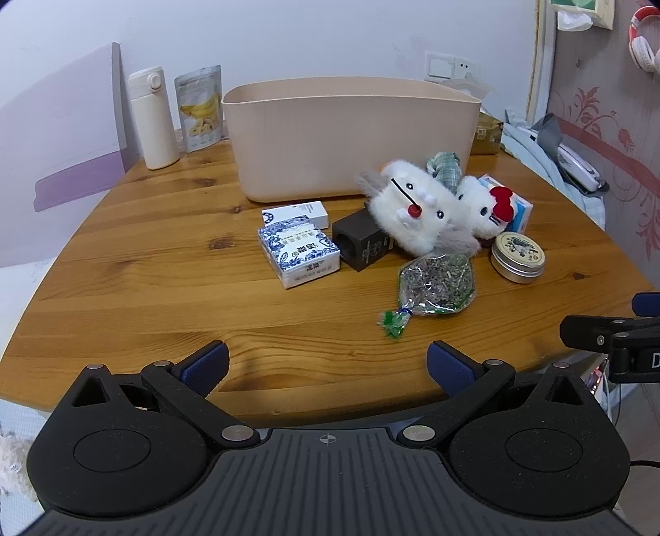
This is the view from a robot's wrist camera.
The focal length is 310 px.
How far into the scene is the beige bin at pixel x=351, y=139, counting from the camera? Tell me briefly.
11.1 in or so.

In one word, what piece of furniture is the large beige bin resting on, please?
Table

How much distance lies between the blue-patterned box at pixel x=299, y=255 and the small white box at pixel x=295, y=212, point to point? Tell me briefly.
roughly 3.1 in

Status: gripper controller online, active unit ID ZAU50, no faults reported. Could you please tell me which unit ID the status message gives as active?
The active unit ID is ZAU50.

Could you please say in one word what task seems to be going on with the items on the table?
Tidying

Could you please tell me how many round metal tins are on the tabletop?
Just one

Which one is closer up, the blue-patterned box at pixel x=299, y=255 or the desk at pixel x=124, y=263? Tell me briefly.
The blue-patterned box, it seems.

